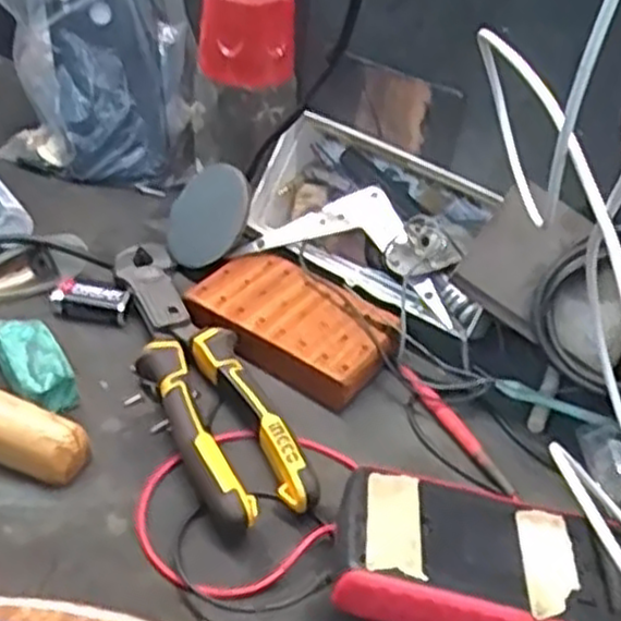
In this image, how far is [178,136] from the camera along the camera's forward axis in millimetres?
634

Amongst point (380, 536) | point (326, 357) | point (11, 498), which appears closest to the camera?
point (380, 536)

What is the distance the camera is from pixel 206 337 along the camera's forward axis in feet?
1.577

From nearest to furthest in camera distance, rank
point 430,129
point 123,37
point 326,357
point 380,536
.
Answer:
point 380,536 < point 326,357 < point 430,129 < point 123,37

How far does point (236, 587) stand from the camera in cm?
39.2

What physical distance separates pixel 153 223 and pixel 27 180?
11.4cm

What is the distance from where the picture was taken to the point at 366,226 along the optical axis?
55.6 centimetres

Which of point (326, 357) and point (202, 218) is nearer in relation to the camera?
point (326, 357)

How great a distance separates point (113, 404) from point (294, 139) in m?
0.215

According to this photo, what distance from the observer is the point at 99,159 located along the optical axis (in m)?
0.629

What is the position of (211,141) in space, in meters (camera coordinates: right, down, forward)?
(-0.071, -0.122, 0.591)

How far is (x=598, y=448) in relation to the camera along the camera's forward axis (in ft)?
1.485

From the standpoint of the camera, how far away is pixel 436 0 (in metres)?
0.502

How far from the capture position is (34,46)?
2.017ft

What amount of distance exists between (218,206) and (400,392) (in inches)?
7.14

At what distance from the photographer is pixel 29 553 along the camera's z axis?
39.1 cm

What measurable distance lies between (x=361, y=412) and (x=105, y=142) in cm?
30.0

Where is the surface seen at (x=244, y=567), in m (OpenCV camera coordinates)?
(-0.032, 0.125, 0.402)

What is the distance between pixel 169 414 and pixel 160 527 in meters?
0.067

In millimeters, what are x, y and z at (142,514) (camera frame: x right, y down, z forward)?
(-84, 102, 413)

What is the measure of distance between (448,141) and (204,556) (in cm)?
31.3

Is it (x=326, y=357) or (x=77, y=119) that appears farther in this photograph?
(x=77, y=119)

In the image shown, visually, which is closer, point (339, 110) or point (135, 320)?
point (135, 320)
